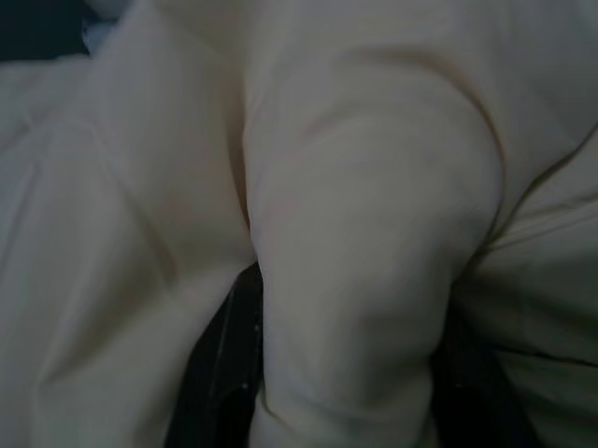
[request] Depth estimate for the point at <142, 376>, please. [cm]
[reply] approx. 7.8cm
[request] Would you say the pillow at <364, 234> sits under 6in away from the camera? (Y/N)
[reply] Y
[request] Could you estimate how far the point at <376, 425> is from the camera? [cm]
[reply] approx. 6.4cm
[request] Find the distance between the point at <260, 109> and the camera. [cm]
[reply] approx. 9.3cm
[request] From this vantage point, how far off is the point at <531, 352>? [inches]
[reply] approx. 3.3in
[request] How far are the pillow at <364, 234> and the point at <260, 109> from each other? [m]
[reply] approx. 0.047m
